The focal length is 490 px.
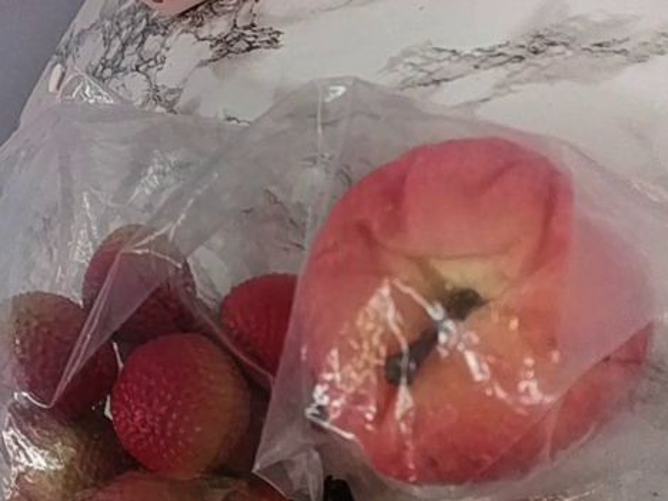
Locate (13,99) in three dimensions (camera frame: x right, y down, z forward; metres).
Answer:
(-0.494, -0.239, 0.627)

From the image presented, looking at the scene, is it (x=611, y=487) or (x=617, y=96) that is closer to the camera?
(x=611, y=487)

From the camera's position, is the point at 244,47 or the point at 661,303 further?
the point at 244,47

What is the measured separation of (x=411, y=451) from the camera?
75 millimetres

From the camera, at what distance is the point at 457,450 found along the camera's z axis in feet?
0.24

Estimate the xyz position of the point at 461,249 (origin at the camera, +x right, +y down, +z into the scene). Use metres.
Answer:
(0.020, 0.000, 0.077)

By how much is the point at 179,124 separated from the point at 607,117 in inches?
8.07

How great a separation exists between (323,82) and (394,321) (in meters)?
0.14

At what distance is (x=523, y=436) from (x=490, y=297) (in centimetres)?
2.3

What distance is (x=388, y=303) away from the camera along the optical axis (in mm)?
80

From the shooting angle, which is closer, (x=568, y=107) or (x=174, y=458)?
(x=174, y=458)

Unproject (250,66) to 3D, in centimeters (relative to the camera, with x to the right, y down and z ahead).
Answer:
(-4.2, -9.4, 23.7)

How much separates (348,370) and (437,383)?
0.60 inches

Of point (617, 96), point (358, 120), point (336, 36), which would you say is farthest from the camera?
point (336, 36)

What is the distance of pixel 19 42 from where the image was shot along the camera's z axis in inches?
23.64

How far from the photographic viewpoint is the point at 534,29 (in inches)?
5.72

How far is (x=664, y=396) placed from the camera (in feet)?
0.31

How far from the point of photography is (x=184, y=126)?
24.4cm

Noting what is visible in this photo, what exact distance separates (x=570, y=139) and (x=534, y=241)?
0.07 m

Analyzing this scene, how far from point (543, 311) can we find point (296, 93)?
159mm

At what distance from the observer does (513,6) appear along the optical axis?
0.15 m

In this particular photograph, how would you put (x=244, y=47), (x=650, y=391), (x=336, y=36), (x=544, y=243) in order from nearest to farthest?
(x=544, y=243)
(x=650, y=391)
(x=336, y=36)
(x=244, y=47)

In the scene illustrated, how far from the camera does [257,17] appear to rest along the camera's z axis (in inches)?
9.91
